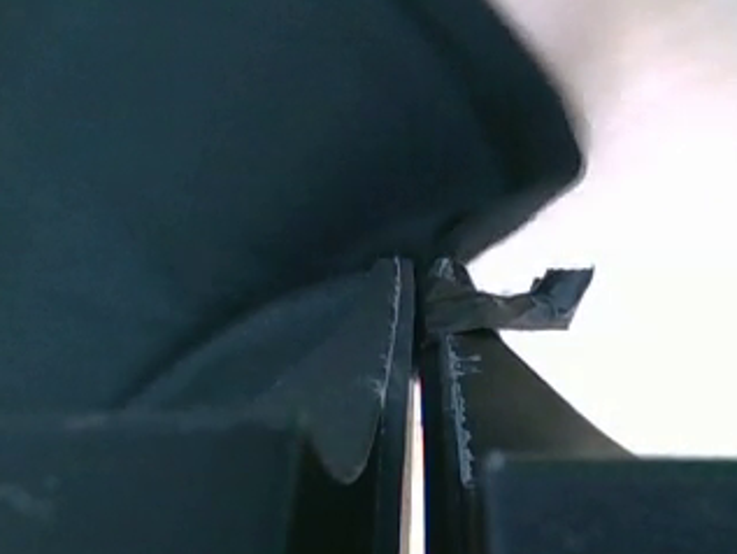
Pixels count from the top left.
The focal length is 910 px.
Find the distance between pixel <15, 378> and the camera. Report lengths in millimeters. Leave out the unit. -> 292
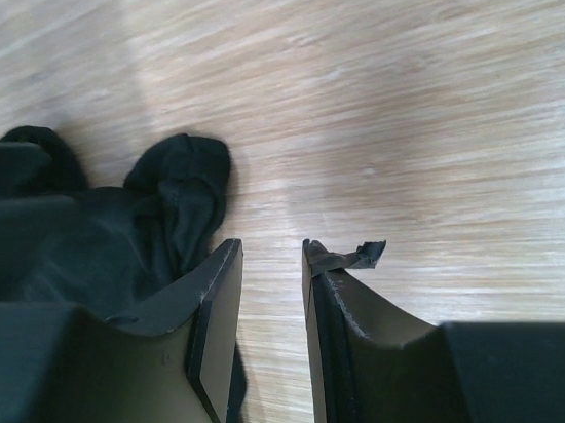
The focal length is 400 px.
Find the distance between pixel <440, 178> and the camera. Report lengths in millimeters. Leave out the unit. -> 153
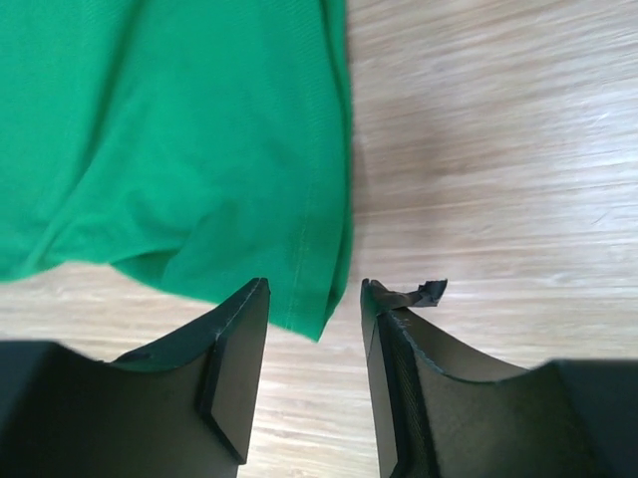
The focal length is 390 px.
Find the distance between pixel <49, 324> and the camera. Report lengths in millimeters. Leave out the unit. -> 310
